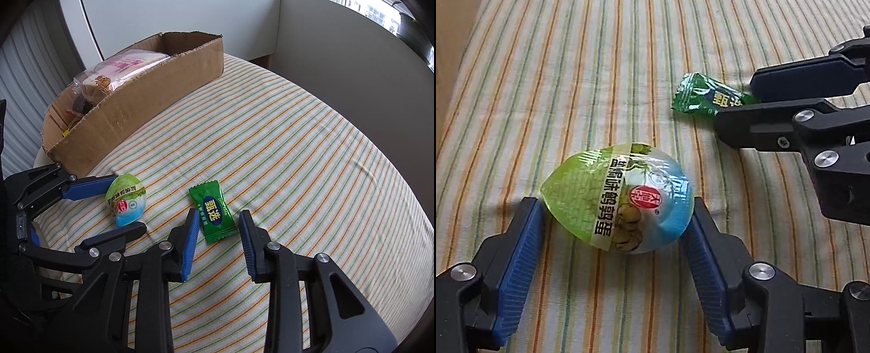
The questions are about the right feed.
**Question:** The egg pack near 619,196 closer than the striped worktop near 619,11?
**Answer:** Yep

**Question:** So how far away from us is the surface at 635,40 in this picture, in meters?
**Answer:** The depth is 0.173 m.

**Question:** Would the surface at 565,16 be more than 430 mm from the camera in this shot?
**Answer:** Nope

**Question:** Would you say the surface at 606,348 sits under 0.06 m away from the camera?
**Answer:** Nope

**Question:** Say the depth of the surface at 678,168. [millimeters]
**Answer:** It's about 120 mm away.

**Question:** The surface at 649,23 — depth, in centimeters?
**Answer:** Roughly 18.2 cm.

